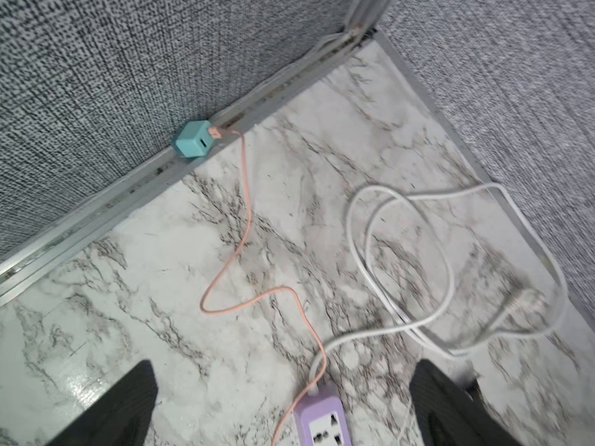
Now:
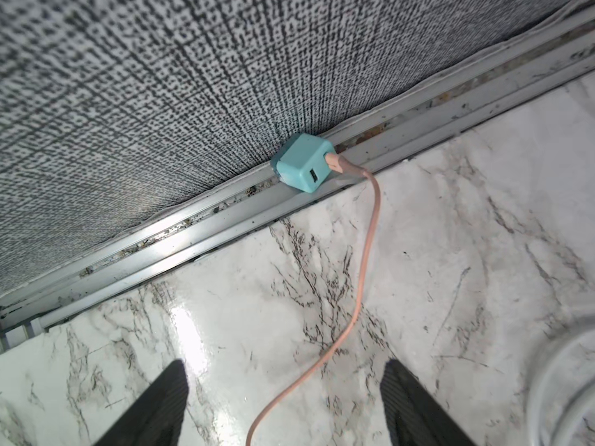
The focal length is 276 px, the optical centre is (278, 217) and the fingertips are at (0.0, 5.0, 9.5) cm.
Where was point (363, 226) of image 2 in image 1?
[241, 165]
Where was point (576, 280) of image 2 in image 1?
[351, 170]
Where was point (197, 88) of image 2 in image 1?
[126, 77]
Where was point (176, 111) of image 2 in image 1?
[113, 92]
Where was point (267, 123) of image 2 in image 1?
[165, 111]
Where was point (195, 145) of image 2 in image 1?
[119, 125]
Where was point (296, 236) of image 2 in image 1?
[201, 181]
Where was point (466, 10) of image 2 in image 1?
[263, 42]
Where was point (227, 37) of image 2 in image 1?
[145, 47]
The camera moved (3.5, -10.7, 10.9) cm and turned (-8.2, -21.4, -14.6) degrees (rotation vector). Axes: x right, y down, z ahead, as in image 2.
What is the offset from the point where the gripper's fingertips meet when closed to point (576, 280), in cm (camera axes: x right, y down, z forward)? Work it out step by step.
In image 1: (351, 170)
Lens distortion: small, but non-square pixels can throw off triangulation
Estimated depth ~ 19.7 cm
Right of the camera ~ 21.3 cm
Down from the camera ~ 4.2 cm
From the fingertips = (right, down, depth) - fingertips = (21.3, 4.2, 19.7) - (0.0, 5.0, 9.5) = (21.3, -0.8, 10.2) cm
Between the fingers? no
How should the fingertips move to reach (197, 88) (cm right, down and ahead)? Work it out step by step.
In image 1: (126, 77)
Lens distortion: small
Without the rotation = (126, 77) rotated by (8.2, 21.4, 14.6) degrees = (276, 20)
Disparity in x = 276 - 197 = 79 px
Pixels from centre = 276 - 278 = -2 px
Depth = (focal length * move right - pixels from centre * move ahead) / disparity = (276 * 3.5 - (-2) * 10.9) / 79 = (966 - (-21.8)) / 79 = 987.8 / 79 = 12.5 cm
Right of the camera ~ -3.7 cm
Down from the camera ~ -5.5 cm
From the fingertips = (right, down, depth) - fingertips = (-3.7, -5.5, 12.5) - (0.0, 5.0, 9.5) = (-3.7, -10.5, 3.0) cm
Between the fingers? no
